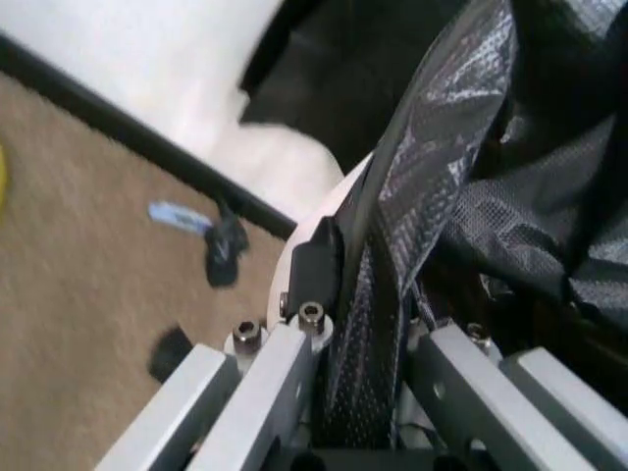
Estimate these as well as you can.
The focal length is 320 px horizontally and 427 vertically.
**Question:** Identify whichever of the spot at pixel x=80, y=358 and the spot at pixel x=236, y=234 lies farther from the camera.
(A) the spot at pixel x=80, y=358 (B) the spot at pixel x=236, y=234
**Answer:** (B)

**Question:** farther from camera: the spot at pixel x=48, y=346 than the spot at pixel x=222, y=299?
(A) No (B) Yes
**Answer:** (A)

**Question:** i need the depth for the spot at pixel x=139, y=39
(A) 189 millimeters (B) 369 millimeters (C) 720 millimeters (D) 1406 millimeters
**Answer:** (B)

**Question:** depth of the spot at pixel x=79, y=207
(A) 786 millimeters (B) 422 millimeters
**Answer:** (B)

